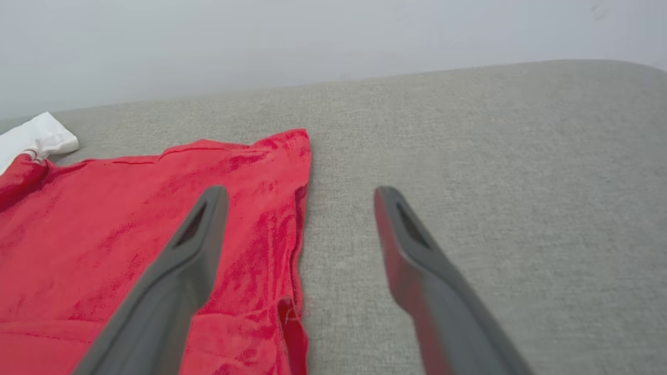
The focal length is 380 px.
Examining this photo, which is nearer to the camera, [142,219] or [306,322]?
[306,322]

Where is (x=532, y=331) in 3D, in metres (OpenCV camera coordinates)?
(0.093, 0.067, 0.183)

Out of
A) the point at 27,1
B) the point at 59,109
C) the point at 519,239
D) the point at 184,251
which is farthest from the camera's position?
the point at 59,109

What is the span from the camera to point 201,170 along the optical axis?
0.275m

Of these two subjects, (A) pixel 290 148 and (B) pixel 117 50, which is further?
(B) pixel 117 50

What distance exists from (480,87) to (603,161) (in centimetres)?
12.9

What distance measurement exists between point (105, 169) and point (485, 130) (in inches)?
12.29

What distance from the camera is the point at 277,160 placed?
0.278 metres

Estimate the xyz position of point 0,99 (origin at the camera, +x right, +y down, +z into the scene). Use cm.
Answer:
(-63.2, -16.8, 63.0)

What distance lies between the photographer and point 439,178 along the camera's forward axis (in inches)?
10.23

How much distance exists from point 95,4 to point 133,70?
11.0 cm

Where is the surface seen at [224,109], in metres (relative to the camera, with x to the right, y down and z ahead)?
(-0.112, -0.081, 0.374)

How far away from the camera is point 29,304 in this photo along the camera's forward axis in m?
0.204

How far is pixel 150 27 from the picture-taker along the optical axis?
1.777 ft

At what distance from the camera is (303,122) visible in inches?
13.11

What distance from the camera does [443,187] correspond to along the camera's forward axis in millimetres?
254

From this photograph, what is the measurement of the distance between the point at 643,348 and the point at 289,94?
0.330m

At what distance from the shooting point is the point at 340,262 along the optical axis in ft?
0.704

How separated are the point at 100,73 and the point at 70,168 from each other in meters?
0.384

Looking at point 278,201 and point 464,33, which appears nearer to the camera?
point 278,201

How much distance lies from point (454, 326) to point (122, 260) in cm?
21.8

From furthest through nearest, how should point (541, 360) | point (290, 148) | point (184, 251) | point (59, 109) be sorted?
point (59, 109) > point (290, 148) > point (541, 360) > point (184, 251)

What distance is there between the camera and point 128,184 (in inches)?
10.94
